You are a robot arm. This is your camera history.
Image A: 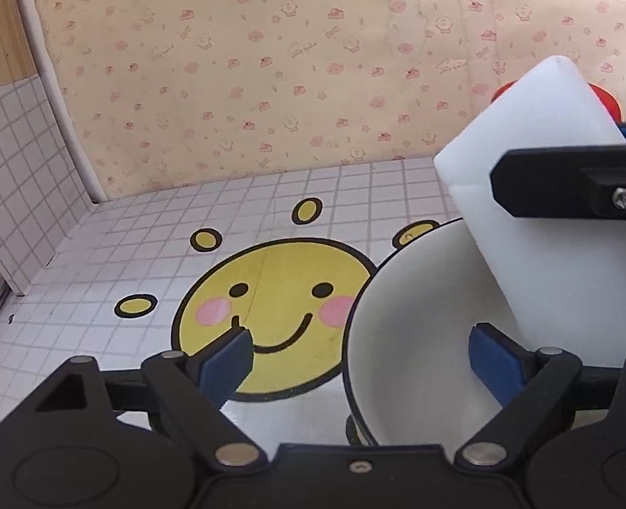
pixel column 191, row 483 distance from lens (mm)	54
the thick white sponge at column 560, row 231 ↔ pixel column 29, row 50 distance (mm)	416
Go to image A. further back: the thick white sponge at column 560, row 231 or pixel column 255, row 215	pixel column 255, row 215
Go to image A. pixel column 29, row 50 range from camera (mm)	282
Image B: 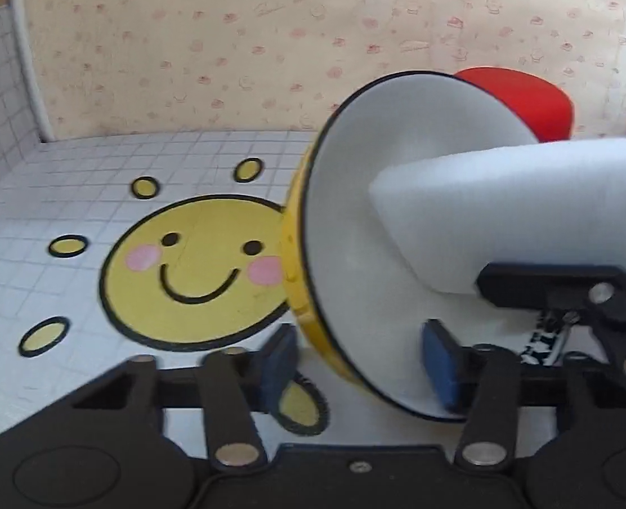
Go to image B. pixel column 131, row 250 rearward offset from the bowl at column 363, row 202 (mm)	86
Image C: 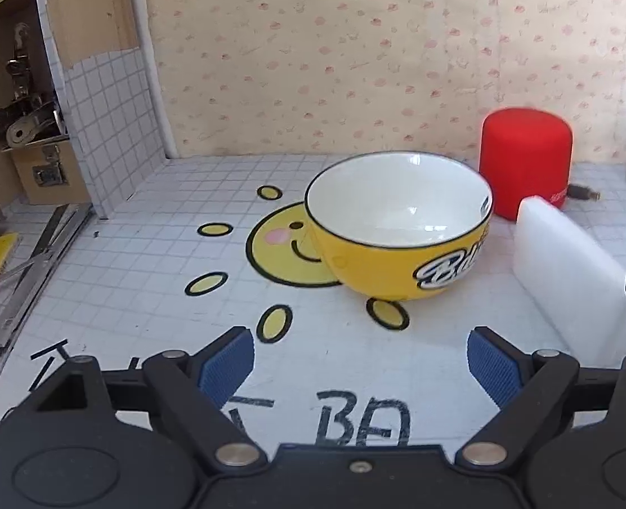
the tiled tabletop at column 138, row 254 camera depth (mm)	334
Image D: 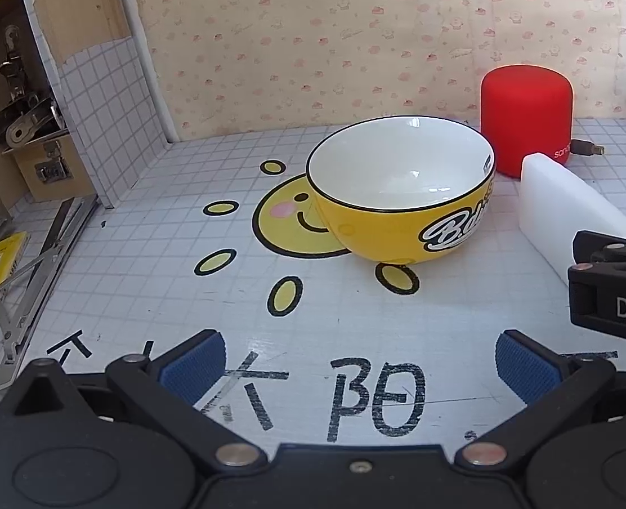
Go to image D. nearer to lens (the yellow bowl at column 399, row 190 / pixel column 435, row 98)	yellow bowl at column 399, row 190
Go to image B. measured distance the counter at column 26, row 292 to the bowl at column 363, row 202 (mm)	195
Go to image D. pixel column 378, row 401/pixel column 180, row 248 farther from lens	pixel column 180, row 248
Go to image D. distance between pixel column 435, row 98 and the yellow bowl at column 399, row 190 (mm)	183
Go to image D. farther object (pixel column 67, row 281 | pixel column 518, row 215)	pixel column 67, row 281
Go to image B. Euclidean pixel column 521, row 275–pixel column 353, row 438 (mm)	81
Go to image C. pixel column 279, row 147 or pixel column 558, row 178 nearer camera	pixel column 558, row 178
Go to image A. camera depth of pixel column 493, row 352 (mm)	106
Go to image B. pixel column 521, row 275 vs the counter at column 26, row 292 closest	pixel column 521, row 275
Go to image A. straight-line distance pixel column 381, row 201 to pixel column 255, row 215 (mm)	90
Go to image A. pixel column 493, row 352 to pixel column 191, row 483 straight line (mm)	86
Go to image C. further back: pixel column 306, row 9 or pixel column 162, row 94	pixel column 162, row 94
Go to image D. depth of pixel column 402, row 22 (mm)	347
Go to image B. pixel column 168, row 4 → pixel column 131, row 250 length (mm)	187
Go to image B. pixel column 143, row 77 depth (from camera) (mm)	304
